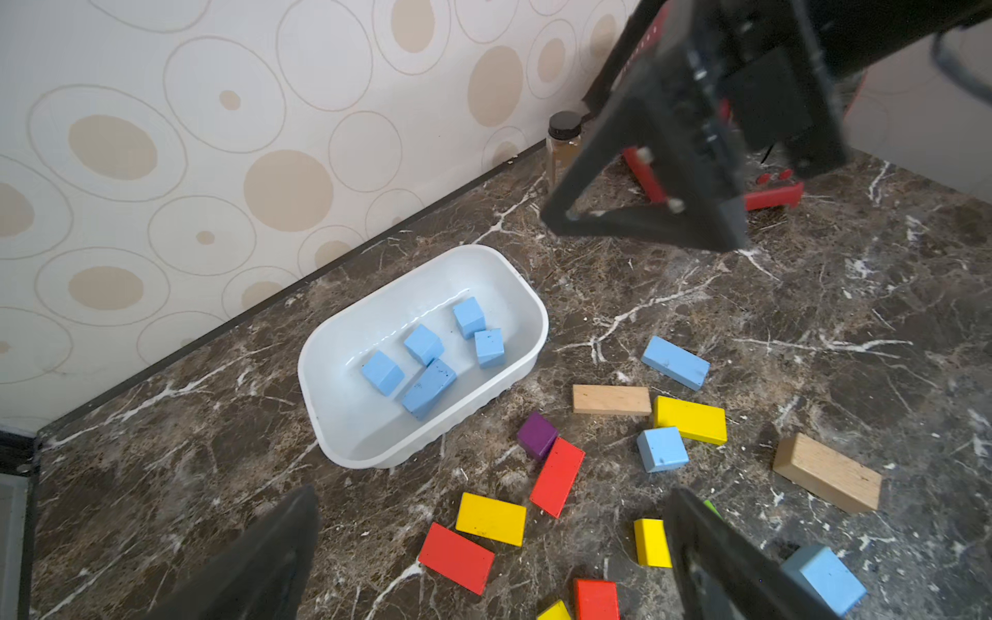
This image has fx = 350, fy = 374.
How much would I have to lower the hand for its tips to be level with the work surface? The drop is 26.0 centimetres.
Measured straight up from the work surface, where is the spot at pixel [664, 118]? It's 30.9 centimetres up.
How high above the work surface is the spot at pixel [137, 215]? Its height is 14.8 centimetres.
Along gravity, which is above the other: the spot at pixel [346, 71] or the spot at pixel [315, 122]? It's the spot at pixel [346, 71].
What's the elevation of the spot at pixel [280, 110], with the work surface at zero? It's 18.0 centimetres up.
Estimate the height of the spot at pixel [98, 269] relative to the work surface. Its height is 11.7 centimetres.
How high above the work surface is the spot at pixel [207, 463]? It's 0.0 centimetres up.
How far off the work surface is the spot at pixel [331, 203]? It's 5.8 centimetres up.
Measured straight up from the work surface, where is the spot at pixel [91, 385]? It's 0.0 centimetres up.
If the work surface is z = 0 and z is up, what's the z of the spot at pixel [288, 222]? It's 6.2 centimetres up.
